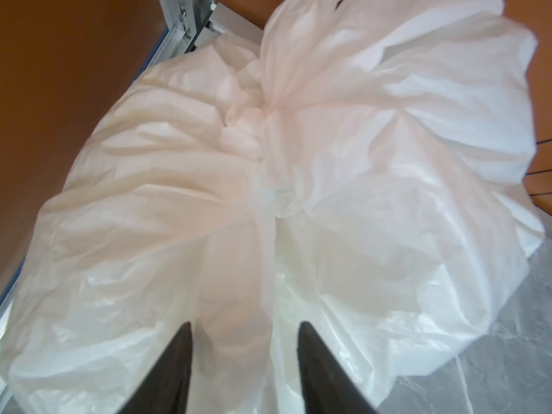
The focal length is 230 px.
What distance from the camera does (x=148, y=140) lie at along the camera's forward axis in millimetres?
99

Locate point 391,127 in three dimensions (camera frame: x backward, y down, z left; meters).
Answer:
(-0.080, -0.024, -0.037)

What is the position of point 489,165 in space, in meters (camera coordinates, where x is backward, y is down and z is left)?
(-0.097, -0.015, -0.078)

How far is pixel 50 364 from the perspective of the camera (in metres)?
0.084

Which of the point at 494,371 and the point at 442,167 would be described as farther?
the point at 494,371

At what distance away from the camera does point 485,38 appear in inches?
3.63

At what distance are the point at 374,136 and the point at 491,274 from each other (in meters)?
0.062

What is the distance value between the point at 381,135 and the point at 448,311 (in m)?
0.067

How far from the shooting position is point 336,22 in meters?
0.092

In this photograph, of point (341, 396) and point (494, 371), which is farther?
point (494, 371)

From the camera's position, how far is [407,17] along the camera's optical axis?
8.7cm

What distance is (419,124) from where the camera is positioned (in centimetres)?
8.5

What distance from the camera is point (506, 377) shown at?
251 mm

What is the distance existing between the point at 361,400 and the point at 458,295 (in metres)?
0.054

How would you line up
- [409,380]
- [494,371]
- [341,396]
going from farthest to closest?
[494,371] → [409,380] → [341,396]

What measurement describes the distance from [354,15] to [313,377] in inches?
4.75

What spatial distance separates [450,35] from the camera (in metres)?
0.091
